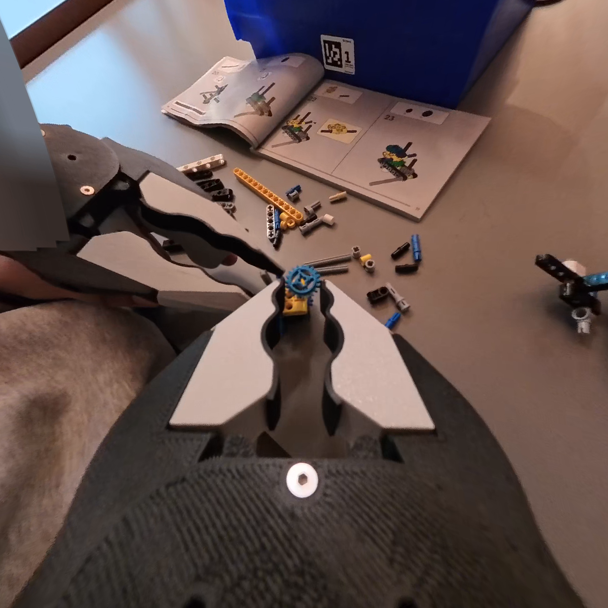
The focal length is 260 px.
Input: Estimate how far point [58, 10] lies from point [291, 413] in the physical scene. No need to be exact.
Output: 88 cm
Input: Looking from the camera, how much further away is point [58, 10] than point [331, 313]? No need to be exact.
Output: 40 cm
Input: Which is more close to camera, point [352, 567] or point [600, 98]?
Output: point [352, 567]
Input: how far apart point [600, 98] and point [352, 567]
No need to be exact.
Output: 38 cm
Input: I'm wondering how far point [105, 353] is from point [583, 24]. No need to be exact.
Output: 52 cm
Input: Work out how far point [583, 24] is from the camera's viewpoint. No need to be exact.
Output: 26 cm
